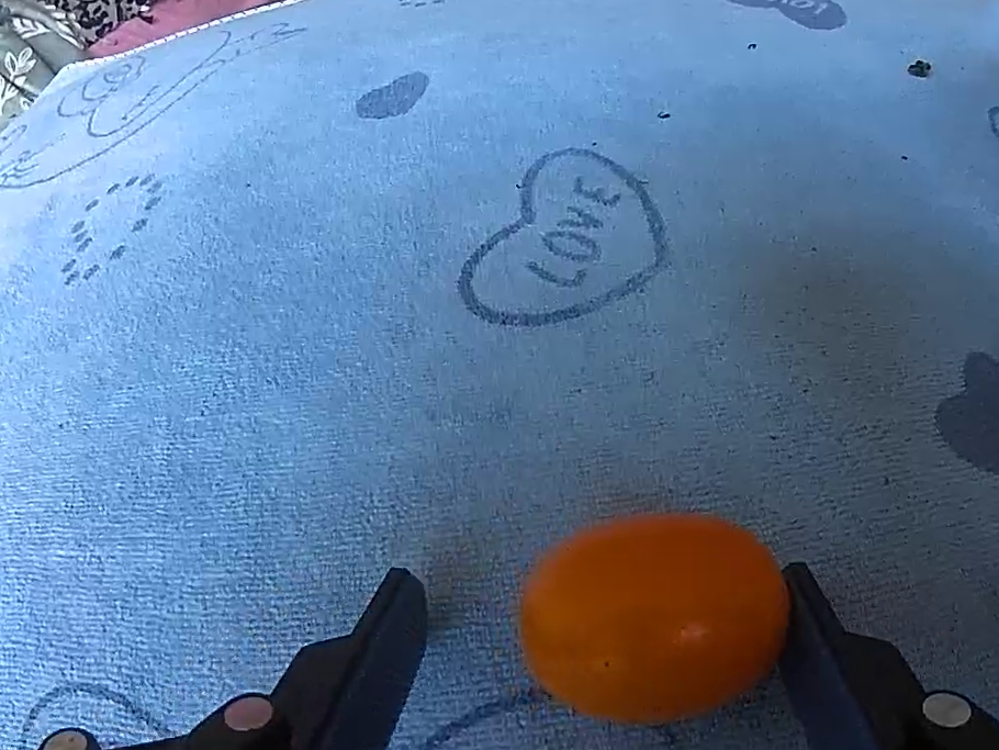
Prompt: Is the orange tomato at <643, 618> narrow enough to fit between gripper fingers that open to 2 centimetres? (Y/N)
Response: N

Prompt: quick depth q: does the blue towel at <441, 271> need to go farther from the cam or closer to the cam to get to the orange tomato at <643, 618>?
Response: Closer

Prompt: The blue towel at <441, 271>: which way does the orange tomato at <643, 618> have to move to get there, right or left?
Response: Left

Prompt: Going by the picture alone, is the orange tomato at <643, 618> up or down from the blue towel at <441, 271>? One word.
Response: Down

